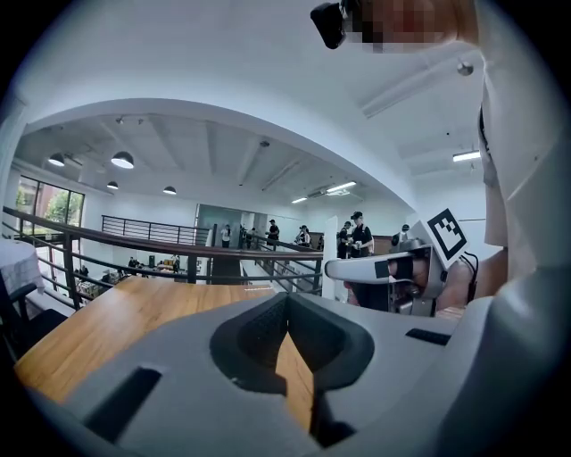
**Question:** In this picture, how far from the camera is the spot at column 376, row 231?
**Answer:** Around 173.3 inches

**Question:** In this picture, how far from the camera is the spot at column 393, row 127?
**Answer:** Around 78.2 inches

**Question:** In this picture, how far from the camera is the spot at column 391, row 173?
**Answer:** Around 86.9 inches

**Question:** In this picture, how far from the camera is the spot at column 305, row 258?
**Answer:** Around 51.6 inches

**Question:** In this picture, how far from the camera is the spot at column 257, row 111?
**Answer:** Around 40.1 inches

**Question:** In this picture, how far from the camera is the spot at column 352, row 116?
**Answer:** Around 68.2 inches

